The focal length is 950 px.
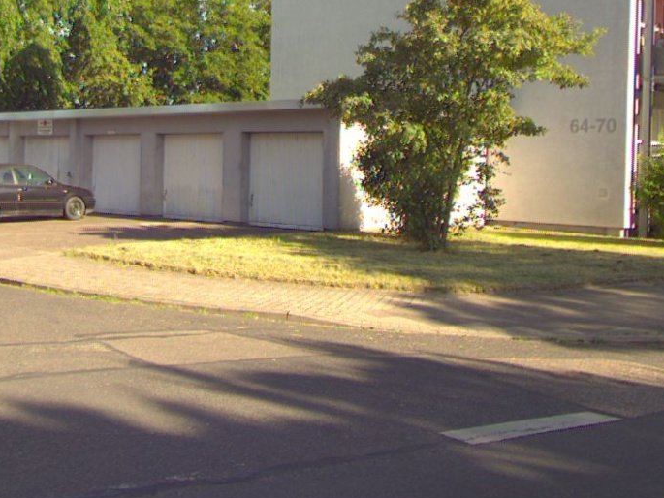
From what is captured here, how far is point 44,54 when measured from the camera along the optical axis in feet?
132

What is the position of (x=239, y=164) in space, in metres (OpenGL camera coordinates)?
(-2.16, 1.90, -22.28)

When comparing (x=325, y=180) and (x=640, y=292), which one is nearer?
(x=640, y=292)

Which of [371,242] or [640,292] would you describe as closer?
[640,292]

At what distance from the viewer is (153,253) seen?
530 inches

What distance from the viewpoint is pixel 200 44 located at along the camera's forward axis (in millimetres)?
54244

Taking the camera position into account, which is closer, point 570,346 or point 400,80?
point 570,346

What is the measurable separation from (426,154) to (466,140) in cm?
179

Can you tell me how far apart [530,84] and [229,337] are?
683 inches

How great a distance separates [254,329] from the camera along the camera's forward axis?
8.99 m

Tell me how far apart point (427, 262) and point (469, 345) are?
13.9ft

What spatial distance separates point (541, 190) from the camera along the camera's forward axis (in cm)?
2434

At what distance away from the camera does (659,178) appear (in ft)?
63.5

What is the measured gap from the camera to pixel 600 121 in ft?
76.8

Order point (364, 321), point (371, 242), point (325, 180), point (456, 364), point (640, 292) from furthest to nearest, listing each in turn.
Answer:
1. point (325, 180)
2. point (371, 242)
3. point (640, 292)
4. point (364, 321)
5. point (456, 364)

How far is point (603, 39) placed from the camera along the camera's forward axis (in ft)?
76.4

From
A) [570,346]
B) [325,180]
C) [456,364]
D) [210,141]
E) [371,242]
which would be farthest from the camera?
[210,141]

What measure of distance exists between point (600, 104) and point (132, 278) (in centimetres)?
1481

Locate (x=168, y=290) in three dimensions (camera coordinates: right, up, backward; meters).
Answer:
(-1.91, -0.47, -11.05)

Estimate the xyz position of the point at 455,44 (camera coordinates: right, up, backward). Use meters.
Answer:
(1.77, 2.94, -14.65)

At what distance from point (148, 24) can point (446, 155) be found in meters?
52.2

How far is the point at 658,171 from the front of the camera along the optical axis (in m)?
19.4

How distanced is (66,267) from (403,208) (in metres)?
5.81
